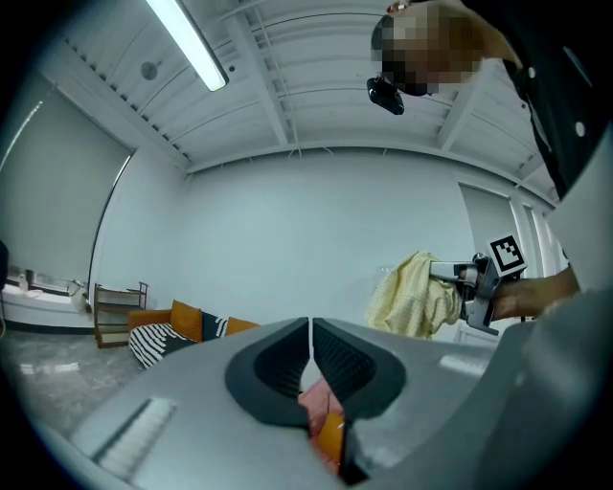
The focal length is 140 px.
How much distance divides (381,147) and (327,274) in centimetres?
160.1

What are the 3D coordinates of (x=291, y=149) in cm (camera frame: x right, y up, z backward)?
(-19.4, 112.8, -150.3)

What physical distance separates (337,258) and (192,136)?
8.096 feet

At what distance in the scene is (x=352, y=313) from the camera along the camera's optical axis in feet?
3.607

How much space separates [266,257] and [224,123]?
170.8 centimetres

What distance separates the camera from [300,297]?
1.209 meters

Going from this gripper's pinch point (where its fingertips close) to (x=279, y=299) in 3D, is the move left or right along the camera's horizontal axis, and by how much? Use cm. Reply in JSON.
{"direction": "left", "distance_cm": 26.8}

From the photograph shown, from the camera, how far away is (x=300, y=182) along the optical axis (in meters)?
1.494

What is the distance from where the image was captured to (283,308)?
1.210m

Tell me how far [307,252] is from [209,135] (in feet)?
6.638

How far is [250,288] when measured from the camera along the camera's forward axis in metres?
1.306

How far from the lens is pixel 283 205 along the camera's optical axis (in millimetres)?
1459

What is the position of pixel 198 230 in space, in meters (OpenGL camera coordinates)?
(-1.431, 0.204, -1.620)

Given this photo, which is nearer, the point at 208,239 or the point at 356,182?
the point at 356,182

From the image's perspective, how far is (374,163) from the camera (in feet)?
4.595

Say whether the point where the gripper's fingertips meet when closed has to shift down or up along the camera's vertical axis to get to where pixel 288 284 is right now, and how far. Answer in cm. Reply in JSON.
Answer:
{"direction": "down", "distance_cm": 29.5}

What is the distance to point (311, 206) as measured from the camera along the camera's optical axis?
55.02 inches

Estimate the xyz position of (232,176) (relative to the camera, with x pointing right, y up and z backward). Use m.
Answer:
(-1.039, 0.950, -1.734)

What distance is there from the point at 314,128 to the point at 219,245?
1.722 m

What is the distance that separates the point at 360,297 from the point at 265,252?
0.953m

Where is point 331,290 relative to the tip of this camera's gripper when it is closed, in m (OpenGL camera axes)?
(0.191, -0.324, -1.067)

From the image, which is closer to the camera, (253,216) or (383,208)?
(383,208)

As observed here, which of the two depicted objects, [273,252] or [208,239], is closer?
[273,252]

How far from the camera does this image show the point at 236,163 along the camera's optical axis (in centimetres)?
179.7

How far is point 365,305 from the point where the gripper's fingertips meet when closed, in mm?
1172
